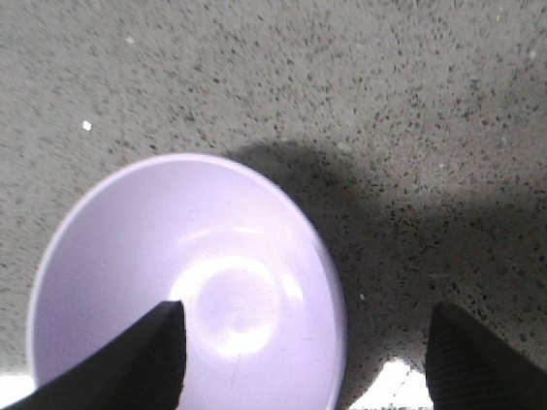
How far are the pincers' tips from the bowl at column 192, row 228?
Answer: 4.4 in
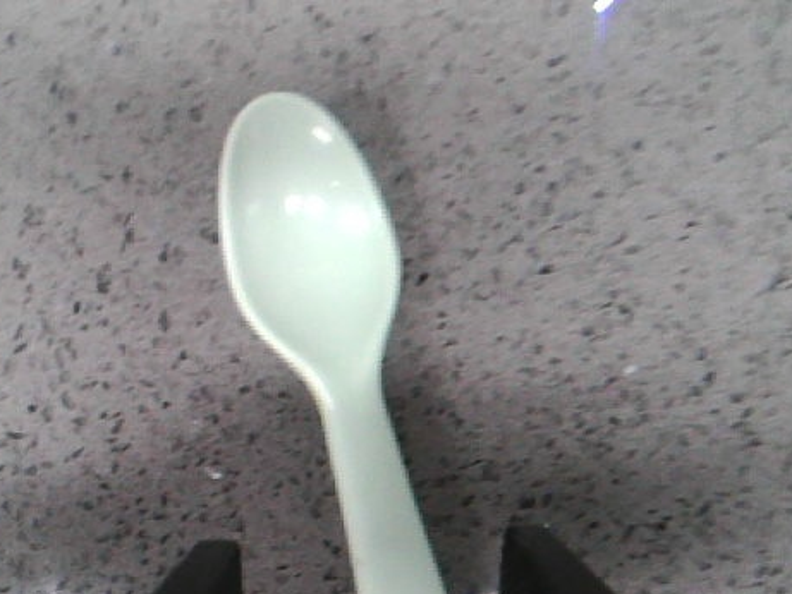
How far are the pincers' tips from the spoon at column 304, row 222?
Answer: 2.9 in
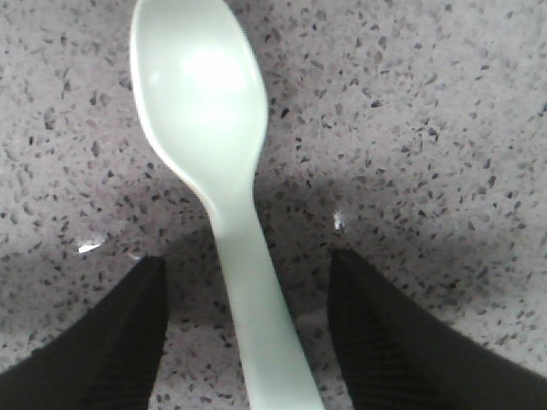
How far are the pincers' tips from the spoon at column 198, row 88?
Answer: 2.1 in
